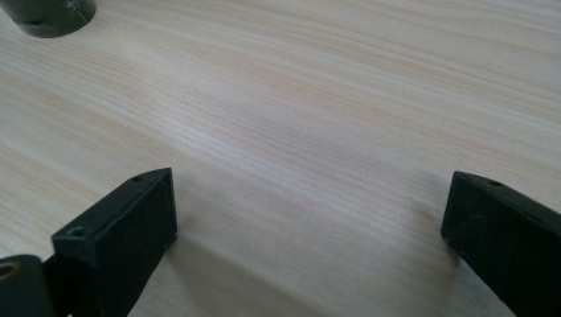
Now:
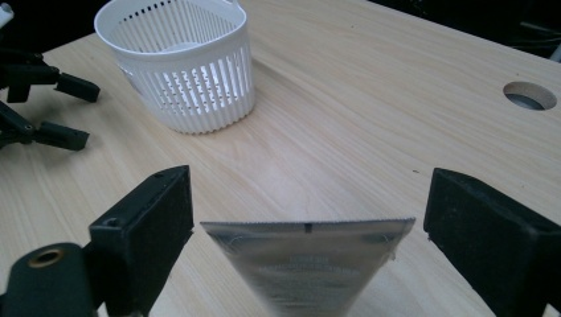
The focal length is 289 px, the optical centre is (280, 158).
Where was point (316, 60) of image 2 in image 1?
out of view
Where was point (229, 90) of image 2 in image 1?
out of view
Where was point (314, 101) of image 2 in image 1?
out of view
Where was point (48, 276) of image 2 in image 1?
on the gripper
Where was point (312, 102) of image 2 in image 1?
out of view
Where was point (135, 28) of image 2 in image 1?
out of view
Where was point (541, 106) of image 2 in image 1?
out of view
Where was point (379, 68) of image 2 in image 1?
out of view
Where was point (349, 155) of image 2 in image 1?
out of view
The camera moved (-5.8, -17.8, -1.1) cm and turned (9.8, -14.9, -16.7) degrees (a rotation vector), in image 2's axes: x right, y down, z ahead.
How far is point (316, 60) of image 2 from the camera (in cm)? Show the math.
Same point in image 1: out of view, so can't triangulate
Estimated depth ≈ 38.3 cm
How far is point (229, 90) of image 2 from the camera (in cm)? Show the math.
Same point in image 1: out of view, so can't triangulate
Estimated depth ≈ 27.7 cm
